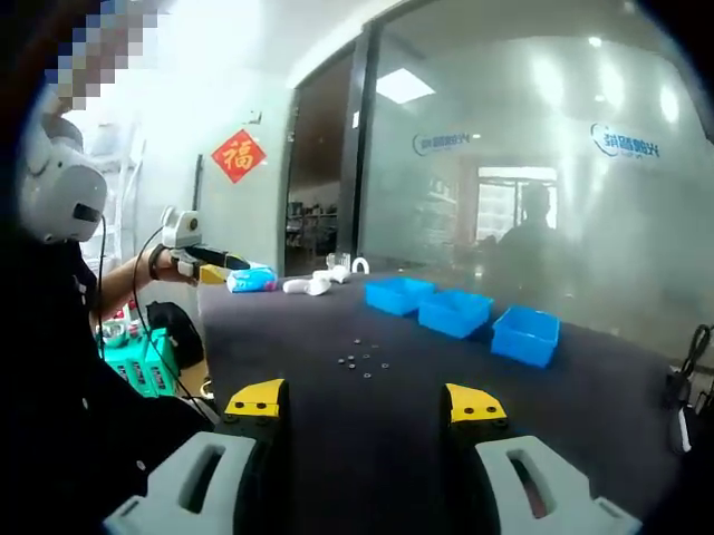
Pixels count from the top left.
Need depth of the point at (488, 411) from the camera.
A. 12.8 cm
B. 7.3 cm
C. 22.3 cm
B.
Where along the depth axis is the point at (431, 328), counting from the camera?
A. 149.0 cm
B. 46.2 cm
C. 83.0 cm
B.
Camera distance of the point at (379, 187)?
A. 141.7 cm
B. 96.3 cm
B.
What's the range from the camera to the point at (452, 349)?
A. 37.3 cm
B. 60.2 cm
A.
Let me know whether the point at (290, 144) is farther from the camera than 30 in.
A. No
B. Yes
B.
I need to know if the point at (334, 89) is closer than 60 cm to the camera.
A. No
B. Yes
A.
